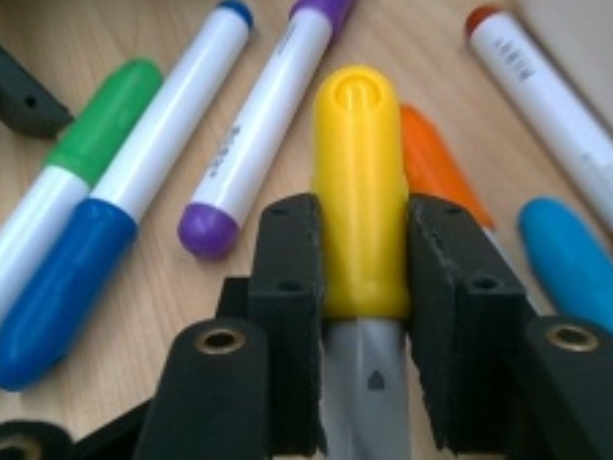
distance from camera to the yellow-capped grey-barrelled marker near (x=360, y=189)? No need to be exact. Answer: 11 cm
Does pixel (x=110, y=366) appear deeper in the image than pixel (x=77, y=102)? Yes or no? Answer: No
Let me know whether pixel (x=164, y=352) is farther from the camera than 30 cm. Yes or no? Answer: No
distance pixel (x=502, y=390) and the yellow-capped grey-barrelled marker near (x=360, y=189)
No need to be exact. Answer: 4 cm
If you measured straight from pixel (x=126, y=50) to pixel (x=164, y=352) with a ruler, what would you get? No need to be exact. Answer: 11 cm
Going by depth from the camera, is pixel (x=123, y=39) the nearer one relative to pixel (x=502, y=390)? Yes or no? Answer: No
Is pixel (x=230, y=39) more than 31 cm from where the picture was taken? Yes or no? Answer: No
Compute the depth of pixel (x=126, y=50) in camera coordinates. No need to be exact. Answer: 20 cm
